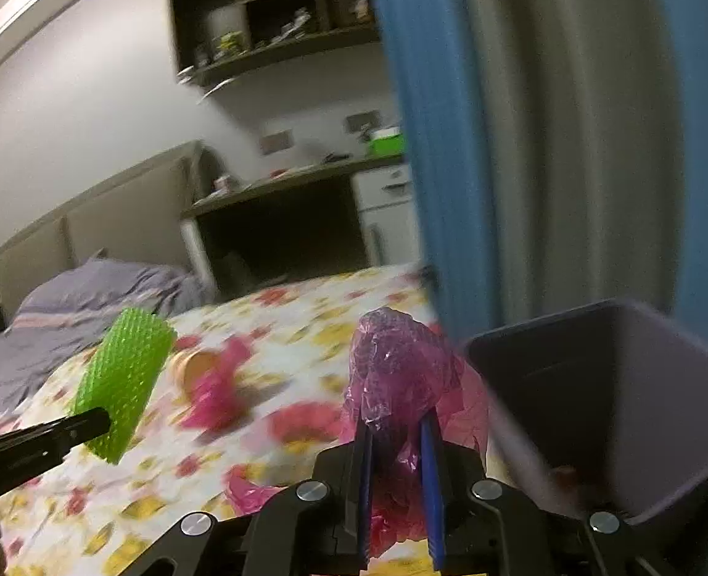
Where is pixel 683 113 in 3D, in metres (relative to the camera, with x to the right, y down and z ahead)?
(0.273, -0.163, 0.209)

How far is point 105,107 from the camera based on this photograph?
1.69 metres

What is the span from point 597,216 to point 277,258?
1.55 metres

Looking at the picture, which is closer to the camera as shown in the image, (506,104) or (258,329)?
(506,104)

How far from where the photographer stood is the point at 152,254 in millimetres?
1672

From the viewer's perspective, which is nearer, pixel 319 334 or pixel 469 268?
pixel 319 334

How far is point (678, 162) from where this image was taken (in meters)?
0.26

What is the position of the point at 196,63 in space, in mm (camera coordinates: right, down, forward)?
(-802, -1119, 1539)

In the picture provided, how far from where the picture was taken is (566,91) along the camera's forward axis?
0.35 m

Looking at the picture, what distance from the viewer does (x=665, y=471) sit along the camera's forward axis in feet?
0.93

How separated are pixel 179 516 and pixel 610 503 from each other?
0.55 meters

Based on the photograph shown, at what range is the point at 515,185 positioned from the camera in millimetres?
459

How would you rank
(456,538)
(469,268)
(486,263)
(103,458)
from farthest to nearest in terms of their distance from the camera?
(469,268)
(486,263)
(103,458)
(456,538)

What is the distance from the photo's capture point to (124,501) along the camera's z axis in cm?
28.8

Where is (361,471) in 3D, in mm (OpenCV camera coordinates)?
(1, 44, 84)

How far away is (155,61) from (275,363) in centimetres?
205.6

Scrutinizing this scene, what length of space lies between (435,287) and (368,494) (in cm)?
128.6

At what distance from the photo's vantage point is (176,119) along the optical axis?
5.810ft

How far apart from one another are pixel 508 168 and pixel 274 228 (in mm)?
1371

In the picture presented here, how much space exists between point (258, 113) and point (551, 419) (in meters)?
1.92

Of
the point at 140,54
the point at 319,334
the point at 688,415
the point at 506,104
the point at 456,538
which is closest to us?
the point at 456,538

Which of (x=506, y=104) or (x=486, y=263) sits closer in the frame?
(x=506, y=104)

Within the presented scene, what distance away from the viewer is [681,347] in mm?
270
